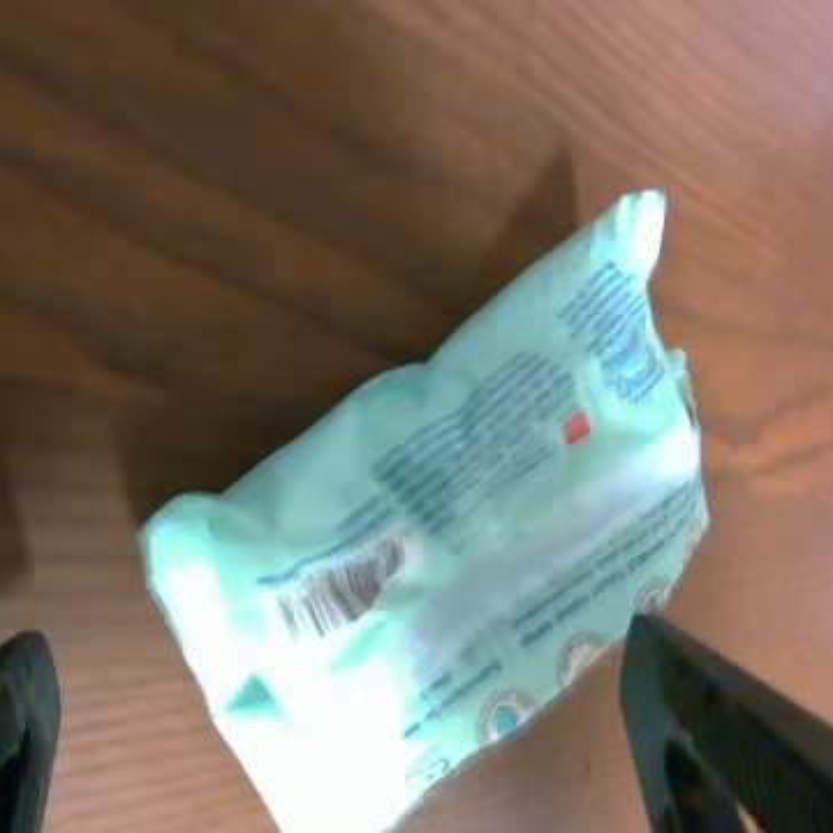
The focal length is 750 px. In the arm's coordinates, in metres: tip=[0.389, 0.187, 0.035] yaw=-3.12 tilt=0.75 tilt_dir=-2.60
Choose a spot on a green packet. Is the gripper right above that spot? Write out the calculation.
Green packet: at (401, 586)
Going straight down, the gripper lands at: (221, 631)
Gap right in the picture ≈ 0.033 m
Gap up in the picture ≈ 0.002 m
Picture right, in the arm's axes = (cos(yaw), sin(yaw)) = (cos(-3.12), sin(-3.12)) = (-1.000, -0.022)
Picture up, in the arm's axes = (-sin(yaw), cos(yaw)) = (0.022, -1.000)
Move = gap right * picture right + gap up * picture up = 0.033 * (-1.000, -0.022) + 0.002 * (0.022, -1.000) = (-0.033, -0.003) m
Goal = tip + move = (0.389, 0.187) + (-0.033, -0.003) = (0.356, 0.184) m
Distance to move = sqrt((-0.033)^2 + (-0.003)^2) = 0.033 m
Lined up (within 0.02 m)? 0.033 >= 0.02, so no
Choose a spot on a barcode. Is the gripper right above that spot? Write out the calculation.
Barcode: at (334, 598)
Going straight down, the gripper lands at: (221, 631)
Gap right in the picture ≈ 0.020 m
Gap up in the picture ≈ 0.003 m
Picture right, in the arm's axes = (cos(yaw), sin(yaw)) = (cos(-3.12), sin(-3.12)) = (-1.000, -0.022)
Picture up, in the arm's axes = (-sin(yaw), cos(yaw)) = (0.022, -1.000)
Move = gap right * picture right + gap up * picture up = 0.020 * (-1.000, -0.022) + 0.003 * (0.022, -1.000) = (-0.020, -0.003) m
Goal = tip + move = (0.389, 0.187) + (-0.020, -0.003) = (0.369, 0.184) m
Distance to move = sqrt((-0.020)^2 + (-0.003)^2) = 0.02022 m
Lined up (within 0.02 m)? 0.02022 >= 0.02, so no
